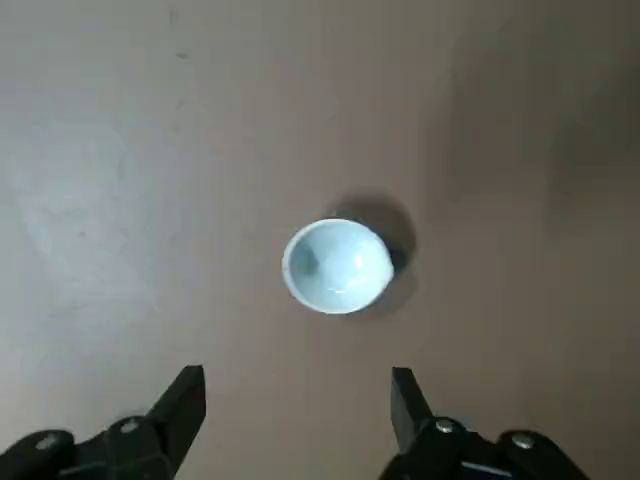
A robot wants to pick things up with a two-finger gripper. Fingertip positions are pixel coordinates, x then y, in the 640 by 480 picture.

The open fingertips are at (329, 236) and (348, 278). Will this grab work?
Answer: No

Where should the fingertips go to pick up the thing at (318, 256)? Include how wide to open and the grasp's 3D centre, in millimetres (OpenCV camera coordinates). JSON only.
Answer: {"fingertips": [[272, 253], [405, 261]], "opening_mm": 90, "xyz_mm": [12, 11, 261]}

